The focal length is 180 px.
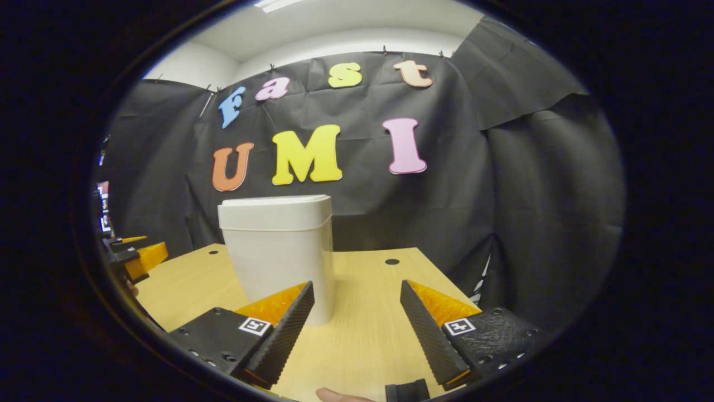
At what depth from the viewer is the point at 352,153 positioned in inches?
30.18

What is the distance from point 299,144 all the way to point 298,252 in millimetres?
698

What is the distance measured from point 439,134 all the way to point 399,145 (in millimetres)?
212

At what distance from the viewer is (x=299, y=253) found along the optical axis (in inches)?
10.02

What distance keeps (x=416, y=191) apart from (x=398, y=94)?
1.914ft

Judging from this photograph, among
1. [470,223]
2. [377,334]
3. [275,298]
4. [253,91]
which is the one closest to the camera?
[275,298]

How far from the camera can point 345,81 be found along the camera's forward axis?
2.485ft

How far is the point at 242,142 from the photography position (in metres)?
0.797

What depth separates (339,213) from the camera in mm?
776

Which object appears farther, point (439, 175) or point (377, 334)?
point (439, 175)

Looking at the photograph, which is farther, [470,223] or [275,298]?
[470,223]

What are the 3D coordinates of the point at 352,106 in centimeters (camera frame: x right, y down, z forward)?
(-3.3, -57.5, 76.4)

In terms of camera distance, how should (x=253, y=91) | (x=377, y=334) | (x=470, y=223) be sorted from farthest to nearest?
(x=253, y=91) > (x=470, y=223) > (x=377, y=334)

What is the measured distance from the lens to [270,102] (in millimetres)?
784

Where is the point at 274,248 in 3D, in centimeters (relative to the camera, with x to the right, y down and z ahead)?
(-13.4, 7.4, 25.1)

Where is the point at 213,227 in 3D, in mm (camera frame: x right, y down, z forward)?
(-874, 138, 797)

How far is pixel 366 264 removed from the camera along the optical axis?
623mm

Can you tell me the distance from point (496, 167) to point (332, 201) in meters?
0.796

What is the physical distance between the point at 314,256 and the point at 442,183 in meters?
0.671

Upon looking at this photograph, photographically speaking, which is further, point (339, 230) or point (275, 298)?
point (339, 230)

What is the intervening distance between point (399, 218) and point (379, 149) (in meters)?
0.351

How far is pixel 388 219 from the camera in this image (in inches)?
30.03

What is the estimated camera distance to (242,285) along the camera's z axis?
0.867 feet
